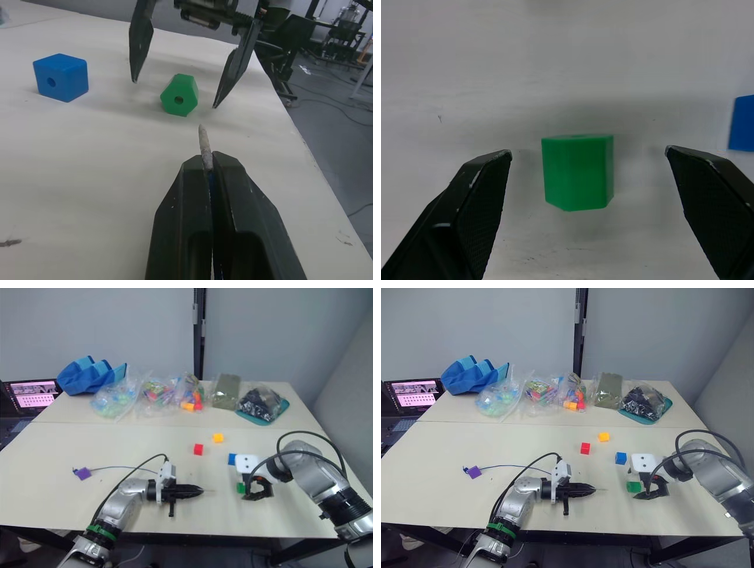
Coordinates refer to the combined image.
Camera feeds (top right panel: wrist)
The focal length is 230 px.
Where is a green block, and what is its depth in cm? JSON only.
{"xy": [578, 171], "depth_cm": 8.9}
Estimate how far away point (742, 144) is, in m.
0.12
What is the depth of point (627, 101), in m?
0.11
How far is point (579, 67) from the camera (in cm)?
11.1
